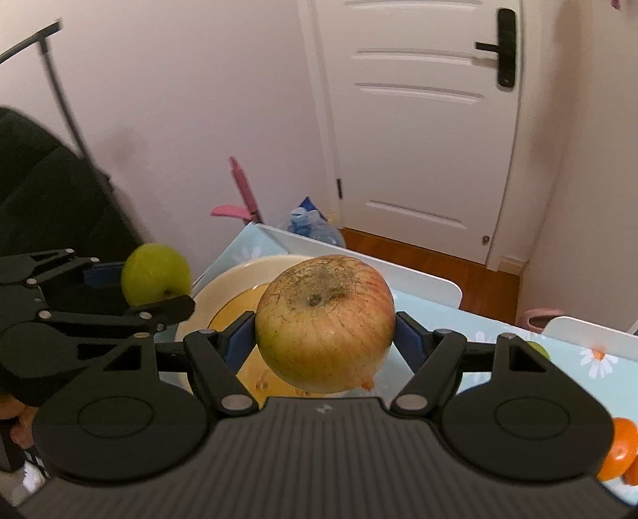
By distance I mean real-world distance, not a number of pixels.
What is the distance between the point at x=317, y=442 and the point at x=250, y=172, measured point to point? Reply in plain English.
Around 1.024 m, point to point.

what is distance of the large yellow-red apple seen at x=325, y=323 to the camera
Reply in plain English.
Depth: 0.109 m.

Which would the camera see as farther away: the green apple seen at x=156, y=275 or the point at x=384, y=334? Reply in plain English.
The green apple seen at x=156, y=275 is further away.

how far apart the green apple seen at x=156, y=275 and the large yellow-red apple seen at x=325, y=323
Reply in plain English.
I'd say 0.123 m.

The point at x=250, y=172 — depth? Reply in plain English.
It's 0.996 m away.

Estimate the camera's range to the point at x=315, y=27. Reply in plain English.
Close to 0.937 m.

